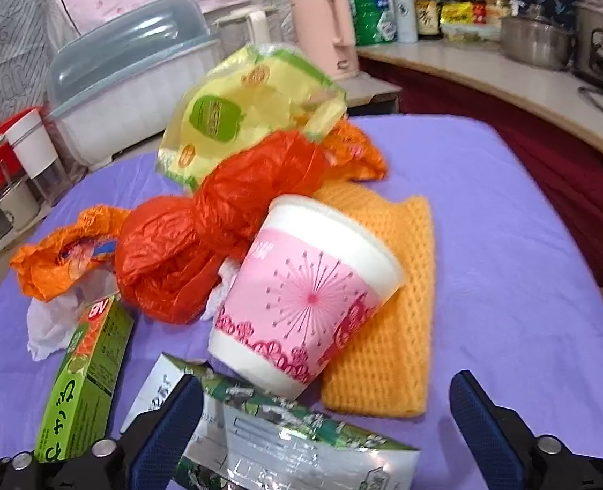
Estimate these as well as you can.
**Question:** Which object has the greater depth, the crumpled glossy green-and-white carton located at (293, 476) or the pink flowered paper cup located at (305, 297)? Tell me briefly.
**Answer:** The farther one is the pink flowered paper cup.

**Question:** Let me know the depth of point (349, 298). Give it in cm. Tell me briefly.
**Answer:** Looks like 14 centimetres.

**Question:** Would you say point (195, 459) sits under 8 centimetres away from the camera?
**Answer:** no

**Question:** Depth-wise, point (596, 365) or point (88, 140): which comes first? Tell me briefly.
**Answer:** Point (596, 365) is closest.

**Question:** Tell me if point (131, 108) is nearer to the camera than 100 centimetres.
**Answer:** yes

**Question:** Which one is more in the foreground, point (518, 211) or point (186, 439)? Tell me briefly.
**Answer:** It's point (186, 439).

